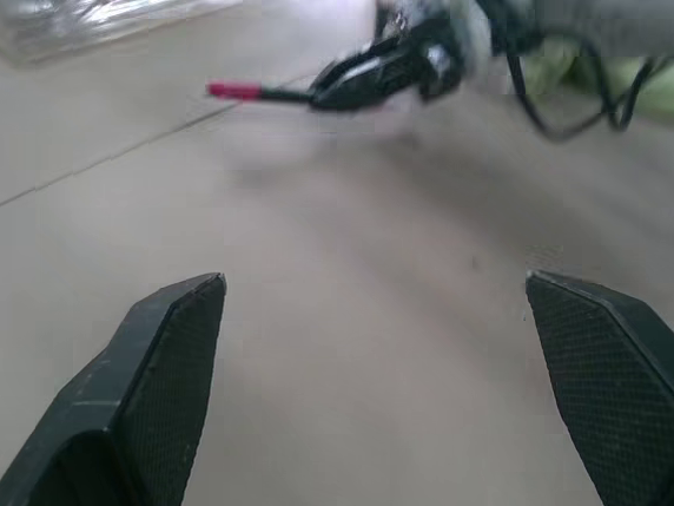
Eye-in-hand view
The z-distance from the camera to the spot at pixel (388, 274) is 25 cm.
Relative to the camera, the spot at pixel (640, 465) sits at a depth of 6 cm.
The estimated distance from the spot at pixel (266, 4) to the spot at pixel (160, 366) is 46 cm.
Seen from the camera, of the spot at pixel (646, 228) and the spot at pixel (278, 19) the further one is the spot at pixel (278, 19).
Seen from the camera, the spot at pixel (266, 4) lies at a depth of 45 cm.
